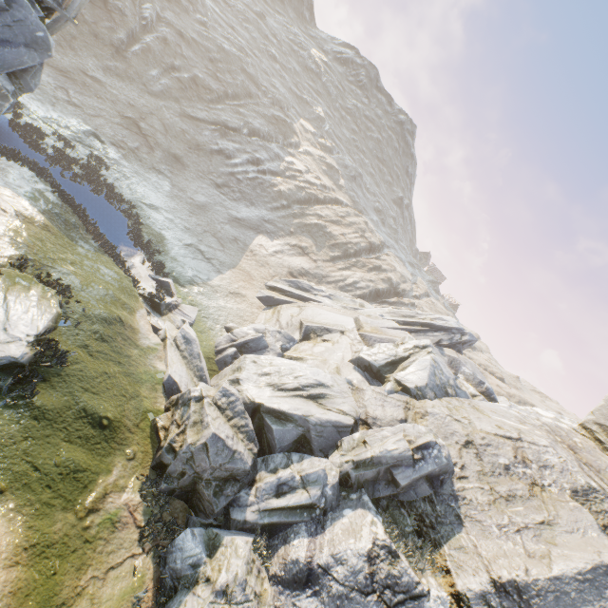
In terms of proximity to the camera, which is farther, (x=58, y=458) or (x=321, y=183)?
(x=321, y=183)

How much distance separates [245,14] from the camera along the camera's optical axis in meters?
57.1

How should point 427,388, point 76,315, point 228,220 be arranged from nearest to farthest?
point 76,315 → point 427,388 → point 228,220

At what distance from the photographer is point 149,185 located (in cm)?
2356

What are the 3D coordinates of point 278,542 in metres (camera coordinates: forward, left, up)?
(9.40, 0.78, -7.39)

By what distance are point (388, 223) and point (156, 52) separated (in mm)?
52932

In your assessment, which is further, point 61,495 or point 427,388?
point 427,388

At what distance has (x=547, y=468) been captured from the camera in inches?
480

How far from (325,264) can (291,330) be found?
15.7 meters

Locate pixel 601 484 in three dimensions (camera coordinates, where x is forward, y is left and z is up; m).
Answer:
(12.06, -11.82, -7.14)

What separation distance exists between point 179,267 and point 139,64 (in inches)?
937

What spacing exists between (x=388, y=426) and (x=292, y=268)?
2003cm

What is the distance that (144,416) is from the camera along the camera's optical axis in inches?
410

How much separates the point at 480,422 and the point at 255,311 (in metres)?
15.6

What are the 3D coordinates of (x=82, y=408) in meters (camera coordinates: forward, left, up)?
(8.52, 6.21, -2.91)

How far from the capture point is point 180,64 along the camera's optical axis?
33594 mm

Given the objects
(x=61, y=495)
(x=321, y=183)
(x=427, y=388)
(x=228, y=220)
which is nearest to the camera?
(x=61, y=495)

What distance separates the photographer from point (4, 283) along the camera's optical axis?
8.60 metres

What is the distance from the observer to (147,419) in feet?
34.3

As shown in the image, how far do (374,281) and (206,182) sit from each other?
22.0 m

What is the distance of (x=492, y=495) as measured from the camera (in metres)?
11.1

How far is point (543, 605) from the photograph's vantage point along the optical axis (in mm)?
8211

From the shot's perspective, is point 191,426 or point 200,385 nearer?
point 191,426
